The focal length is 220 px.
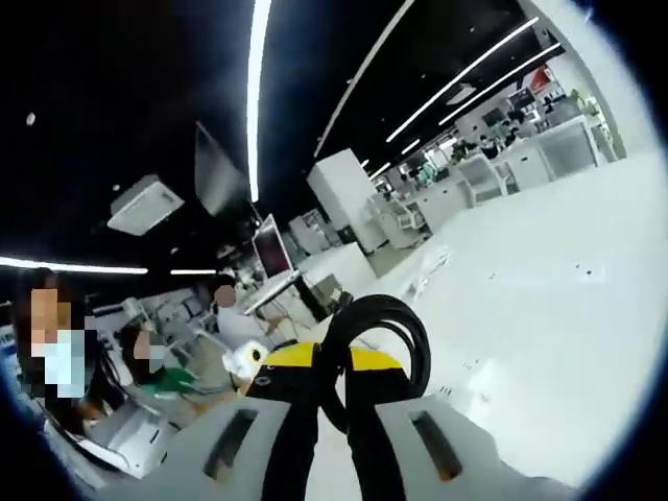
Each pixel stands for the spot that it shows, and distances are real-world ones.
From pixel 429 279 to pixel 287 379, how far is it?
0.574 m

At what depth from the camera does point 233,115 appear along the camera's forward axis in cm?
212.3

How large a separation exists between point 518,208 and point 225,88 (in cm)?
262.5

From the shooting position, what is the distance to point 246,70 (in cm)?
158.5

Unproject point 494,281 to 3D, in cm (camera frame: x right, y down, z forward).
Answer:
(34.9, 7.2, 37.9)

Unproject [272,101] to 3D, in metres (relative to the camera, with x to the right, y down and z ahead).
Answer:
(-0.760, -1.862, 2.268)

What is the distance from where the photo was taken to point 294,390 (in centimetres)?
6.9

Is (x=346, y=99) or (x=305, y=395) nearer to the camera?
(x=305, y=395)

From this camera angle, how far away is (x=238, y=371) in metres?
0.342

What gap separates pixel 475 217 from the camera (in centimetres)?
80.5

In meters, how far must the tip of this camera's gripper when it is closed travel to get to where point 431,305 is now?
0.402

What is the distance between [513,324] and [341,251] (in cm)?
213.1

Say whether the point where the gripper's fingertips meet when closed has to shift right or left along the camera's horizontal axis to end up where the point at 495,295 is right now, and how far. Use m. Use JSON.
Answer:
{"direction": "right", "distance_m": 0.307}

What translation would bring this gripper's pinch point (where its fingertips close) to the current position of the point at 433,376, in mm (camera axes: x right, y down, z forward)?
(134, 129, 125)

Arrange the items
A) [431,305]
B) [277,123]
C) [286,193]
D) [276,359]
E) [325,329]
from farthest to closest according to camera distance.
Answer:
[286,193]
[277,123]
[325,329]
[431,305]
[276,359]

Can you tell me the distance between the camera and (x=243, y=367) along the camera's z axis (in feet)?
1.119

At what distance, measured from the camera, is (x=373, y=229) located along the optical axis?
4.204 m

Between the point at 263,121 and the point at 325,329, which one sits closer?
the point at 325,329

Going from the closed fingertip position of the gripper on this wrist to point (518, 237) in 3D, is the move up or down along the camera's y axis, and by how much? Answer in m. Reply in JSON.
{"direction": "up", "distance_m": 0.085}

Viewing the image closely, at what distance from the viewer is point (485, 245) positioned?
534 millimetres

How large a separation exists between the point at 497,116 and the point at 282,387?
17.576 ft

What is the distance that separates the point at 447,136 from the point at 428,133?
46.9 cm

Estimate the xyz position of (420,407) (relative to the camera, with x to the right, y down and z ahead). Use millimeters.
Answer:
(29, 53, 54)

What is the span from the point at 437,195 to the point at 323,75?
2.149 m

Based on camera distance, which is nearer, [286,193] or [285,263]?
[285,263]

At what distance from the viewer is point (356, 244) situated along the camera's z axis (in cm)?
243.6

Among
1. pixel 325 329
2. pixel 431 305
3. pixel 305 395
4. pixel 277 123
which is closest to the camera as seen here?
pixel 305 395
